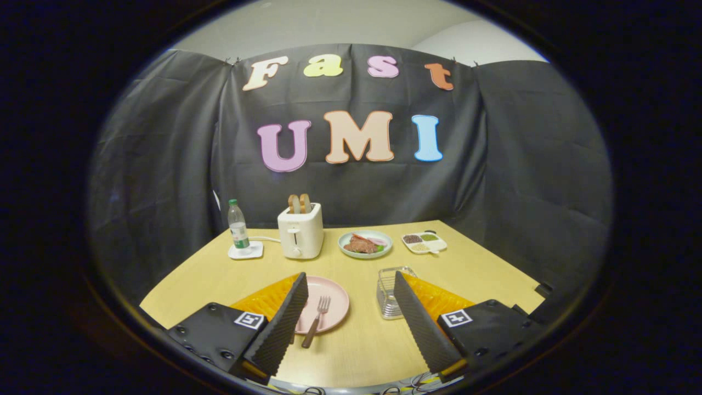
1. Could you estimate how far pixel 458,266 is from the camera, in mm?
Estimated at 481 millimeters.
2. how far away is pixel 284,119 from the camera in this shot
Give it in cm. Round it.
Depth: 80 centimeters.
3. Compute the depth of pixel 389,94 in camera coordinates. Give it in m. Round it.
Roughly 0.81 meters from the viewpoint.
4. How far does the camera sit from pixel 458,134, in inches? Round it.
Its depth is about 33 inches.
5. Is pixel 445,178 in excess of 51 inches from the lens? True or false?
False
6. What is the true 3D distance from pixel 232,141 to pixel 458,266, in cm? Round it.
Straight line: 126 centimeters.
